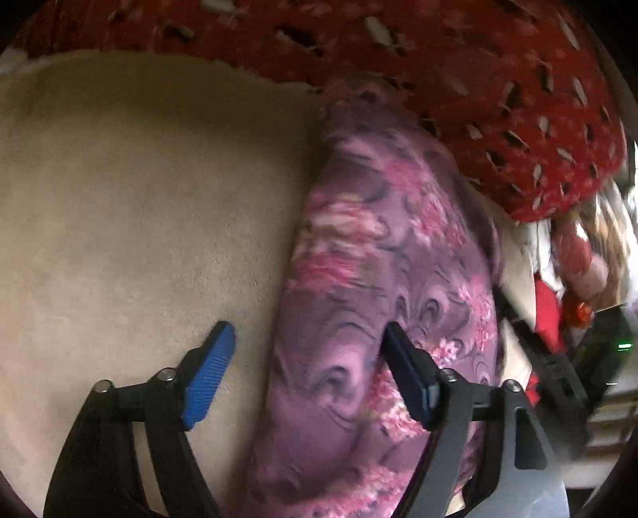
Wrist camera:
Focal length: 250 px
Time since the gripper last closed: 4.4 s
In this picture, how far from the camera is the spot at pixel <238, 228> (inches)? Number only.
Answer:
4.8
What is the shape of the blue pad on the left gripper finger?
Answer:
Roughly rectangular
Which is at a greater distance from the camera, the red patterned cloth at <459, 80> or the beige blanket at <132, 207>?
Answer:
red patterned cloth
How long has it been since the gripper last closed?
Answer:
4.4 s
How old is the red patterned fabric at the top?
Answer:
I can't tell its age from a photo.
How far is the spot at pixel <247, 110> beyond the spot at pixel <102, 191> as seen from the camera (inches)? Number only.
Answer:
1.9
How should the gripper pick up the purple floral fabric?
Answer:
Pinch a loose fold of it gently and lift slowly so it doesn't snag.
From the camera, how far is the spot at pixel <327, 373> (inches)? Number only.
Answer:
3.4
